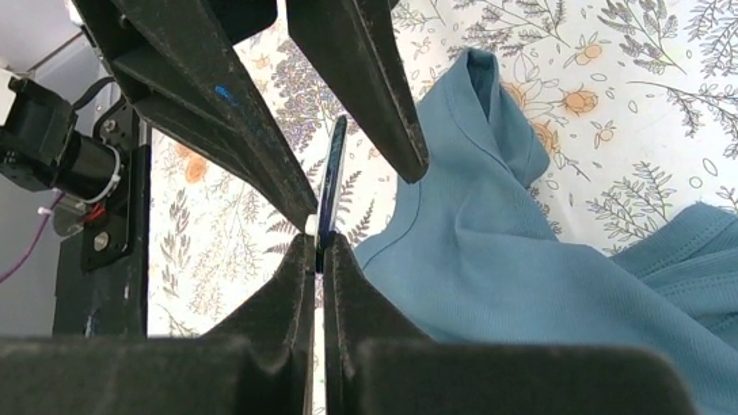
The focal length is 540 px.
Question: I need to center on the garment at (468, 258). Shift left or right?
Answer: right

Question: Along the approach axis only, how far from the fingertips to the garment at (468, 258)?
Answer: about 0.083 m

